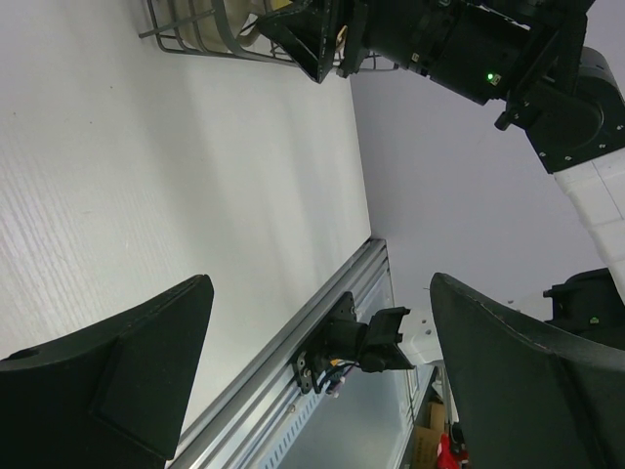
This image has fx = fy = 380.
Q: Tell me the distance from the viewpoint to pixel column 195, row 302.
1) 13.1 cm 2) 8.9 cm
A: 1
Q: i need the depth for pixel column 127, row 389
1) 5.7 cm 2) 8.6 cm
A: 2
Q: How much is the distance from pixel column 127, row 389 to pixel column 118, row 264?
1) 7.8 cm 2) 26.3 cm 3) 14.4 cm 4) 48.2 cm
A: 2
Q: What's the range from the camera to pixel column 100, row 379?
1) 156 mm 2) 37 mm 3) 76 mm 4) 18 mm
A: 3
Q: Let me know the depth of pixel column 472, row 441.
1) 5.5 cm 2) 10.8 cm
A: 2
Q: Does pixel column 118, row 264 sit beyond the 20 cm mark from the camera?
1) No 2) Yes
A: 2
